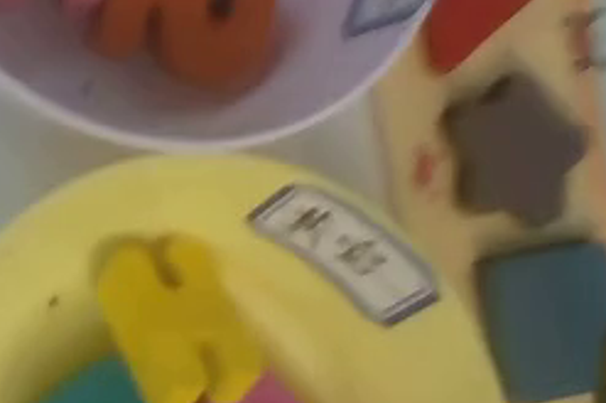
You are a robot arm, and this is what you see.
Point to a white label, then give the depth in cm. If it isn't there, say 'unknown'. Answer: (342,249), 30.0 cm
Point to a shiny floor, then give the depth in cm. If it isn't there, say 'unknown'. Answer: unknown
